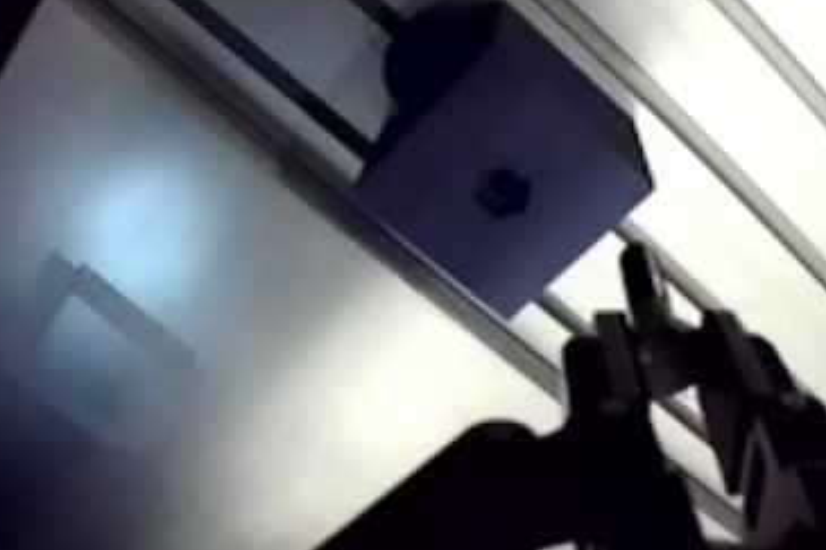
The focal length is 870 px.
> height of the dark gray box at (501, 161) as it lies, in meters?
Its top is 0.068 meters up.
